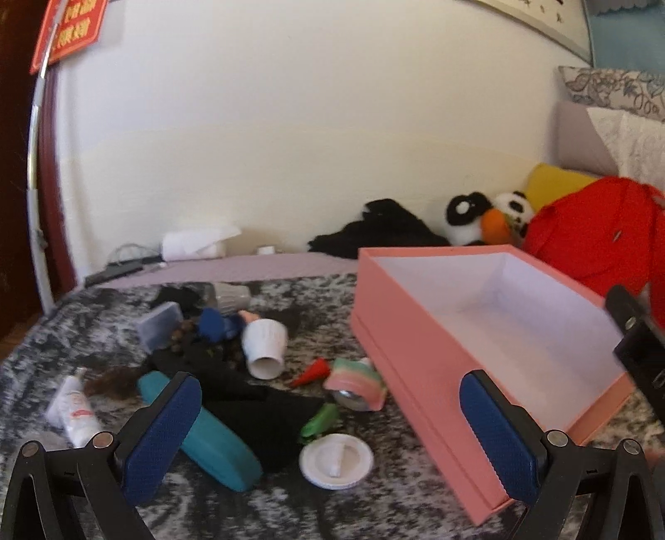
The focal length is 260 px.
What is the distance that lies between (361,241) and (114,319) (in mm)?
581

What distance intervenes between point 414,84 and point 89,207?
106.9 centimetres

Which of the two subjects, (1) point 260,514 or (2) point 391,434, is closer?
(1) point 260,514

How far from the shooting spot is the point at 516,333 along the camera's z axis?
1.406ft

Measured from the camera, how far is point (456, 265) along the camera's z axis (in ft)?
1.528

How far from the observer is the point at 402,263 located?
0.428 metres

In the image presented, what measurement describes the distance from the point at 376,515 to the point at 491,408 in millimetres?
191

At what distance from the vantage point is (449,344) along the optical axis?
22.2cm

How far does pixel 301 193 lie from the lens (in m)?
0.772

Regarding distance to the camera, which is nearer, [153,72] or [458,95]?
[153,72]

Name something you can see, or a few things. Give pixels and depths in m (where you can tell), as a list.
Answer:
- green clip (320, 422): 0.252 m
- white cup (266, 343): 0.341 m
- pink-green tape roll (358, 384): 0.306 m
- white tube (75, 411)
- red cone (314, 371): 0.332 m
- panda plush (486, 220): 0.681 m

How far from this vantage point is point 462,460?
0.191 m

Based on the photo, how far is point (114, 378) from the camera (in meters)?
0.283

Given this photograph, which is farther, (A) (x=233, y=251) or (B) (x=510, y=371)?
(A) (x=233, y=251)

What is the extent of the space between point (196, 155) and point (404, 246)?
1.969 ft

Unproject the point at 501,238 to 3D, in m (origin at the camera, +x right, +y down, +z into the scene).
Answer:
(0.457, -0.097, 0.657)

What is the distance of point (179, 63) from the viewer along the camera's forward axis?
556 mm

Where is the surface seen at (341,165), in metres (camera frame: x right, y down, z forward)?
(0.039, -0.303, 0.757)
